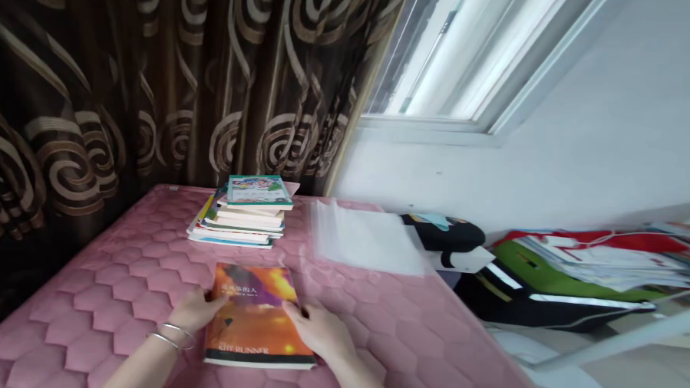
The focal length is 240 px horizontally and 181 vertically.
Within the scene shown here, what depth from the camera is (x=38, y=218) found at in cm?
26.2

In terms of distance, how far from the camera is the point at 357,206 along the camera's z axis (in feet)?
2.98

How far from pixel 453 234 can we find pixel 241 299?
0.98 meters

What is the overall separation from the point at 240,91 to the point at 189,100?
14.8 centimetres

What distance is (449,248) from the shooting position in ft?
3.97

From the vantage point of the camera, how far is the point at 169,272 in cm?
39.8

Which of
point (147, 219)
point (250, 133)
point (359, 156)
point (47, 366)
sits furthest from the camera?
point (359, 156)

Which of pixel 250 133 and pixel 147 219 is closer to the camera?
pixel 147 219

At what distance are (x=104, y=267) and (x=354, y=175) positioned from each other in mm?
963

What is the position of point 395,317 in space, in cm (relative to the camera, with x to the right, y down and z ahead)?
(8.2, 29.0, 50.1)

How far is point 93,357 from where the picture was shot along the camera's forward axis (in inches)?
8.30

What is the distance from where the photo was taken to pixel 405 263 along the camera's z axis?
0.65 m

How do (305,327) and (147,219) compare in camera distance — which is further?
(147,219)

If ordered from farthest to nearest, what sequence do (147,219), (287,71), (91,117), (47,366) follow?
(287,71)
(147,219)
(91,117)
(47,366)

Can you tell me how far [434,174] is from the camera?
49.14 inches

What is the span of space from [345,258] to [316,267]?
0.242ft

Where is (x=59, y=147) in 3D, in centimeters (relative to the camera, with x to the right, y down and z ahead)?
(-46.1, -11.6, 26.2)

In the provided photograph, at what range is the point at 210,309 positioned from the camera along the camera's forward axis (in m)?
0.30

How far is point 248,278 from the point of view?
0.43 meters

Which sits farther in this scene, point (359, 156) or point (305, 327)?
point (359, 156)

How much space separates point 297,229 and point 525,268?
3.889 feet

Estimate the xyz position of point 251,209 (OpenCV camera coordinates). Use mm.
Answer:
(-187, 44, 505)

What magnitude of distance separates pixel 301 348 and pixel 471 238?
40.56 inches
